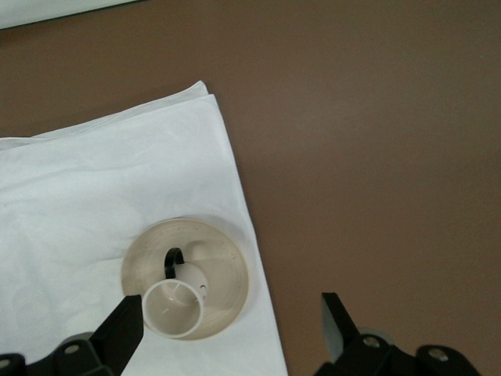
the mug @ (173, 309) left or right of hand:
Left.
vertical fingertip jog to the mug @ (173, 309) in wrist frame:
Down 21 cm.
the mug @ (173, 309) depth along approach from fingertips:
37 cm.
